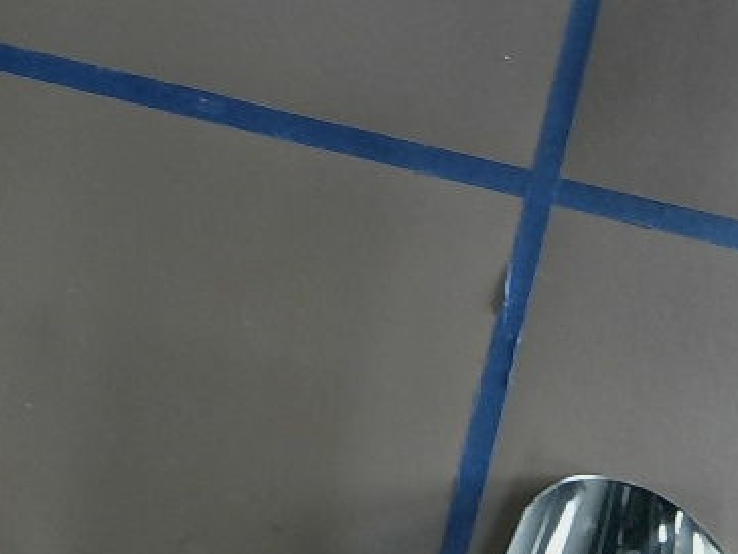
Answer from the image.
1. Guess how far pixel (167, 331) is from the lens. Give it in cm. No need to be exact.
roughly 33 centimetres
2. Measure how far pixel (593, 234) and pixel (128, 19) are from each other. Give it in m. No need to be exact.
roughly 0.18 metres
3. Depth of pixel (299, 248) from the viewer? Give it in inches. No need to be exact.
roughly 13 inches
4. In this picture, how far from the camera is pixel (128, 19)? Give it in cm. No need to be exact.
roughly 33 centimetres
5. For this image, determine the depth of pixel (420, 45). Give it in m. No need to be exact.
roughly 0.33 metres
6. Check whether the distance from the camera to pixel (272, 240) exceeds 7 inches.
yep
